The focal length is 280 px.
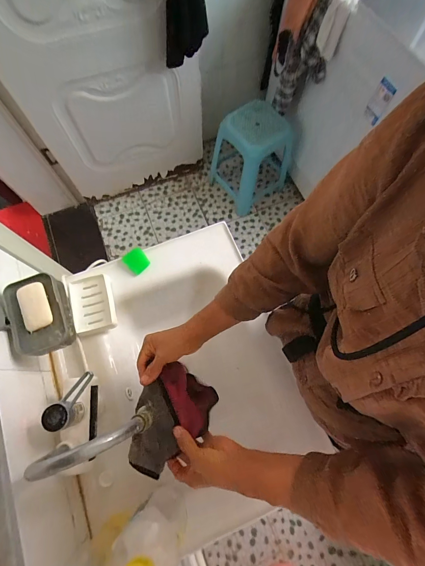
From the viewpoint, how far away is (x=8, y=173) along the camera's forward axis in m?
1.376

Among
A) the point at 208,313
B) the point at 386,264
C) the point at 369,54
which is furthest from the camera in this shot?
the point at 369,54

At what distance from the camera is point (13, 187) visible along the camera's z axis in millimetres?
1463

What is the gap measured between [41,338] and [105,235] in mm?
1176

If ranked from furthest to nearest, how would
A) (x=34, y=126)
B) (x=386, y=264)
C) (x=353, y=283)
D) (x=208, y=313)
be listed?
(x=34, y=126), (x=208, y=313), (x=353, y=283), (x=386, y=264)

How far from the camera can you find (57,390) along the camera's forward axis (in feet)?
1.896

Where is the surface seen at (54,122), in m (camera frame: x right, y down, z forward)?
(-0.681, -0.689, 1.205)

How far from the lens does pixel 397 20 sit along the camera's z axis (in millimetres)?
984

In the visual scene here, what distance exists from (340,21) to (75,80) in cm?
97.7

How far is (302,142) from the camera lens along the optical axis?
140.4 cm

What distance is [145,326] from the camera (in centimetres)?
71.9

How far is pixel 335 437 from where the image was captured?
483 mm

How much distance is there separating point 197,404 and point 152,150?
1361mm

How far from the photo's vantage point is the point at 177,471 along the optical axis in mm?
475

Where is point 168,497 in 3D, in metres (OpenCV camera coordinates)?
(-0.081, 0.395, 0.515)

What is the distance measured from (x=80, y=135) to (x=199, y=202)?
26.68 inches

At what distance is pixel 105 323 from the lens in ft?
2.023

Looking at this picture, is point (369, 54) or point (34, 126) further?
point (34, 126)

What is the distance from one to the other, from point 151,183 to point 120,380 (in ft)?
4.284

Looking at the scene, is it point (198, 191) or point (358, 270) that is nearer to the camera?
point (358, 270)

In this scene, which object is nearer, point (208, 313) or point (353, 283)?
point (353, 283)

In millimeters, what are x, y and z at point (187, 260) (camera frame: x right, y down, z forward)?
(-61, -54, 677)

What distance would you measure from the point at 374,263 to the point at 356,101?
1.343m
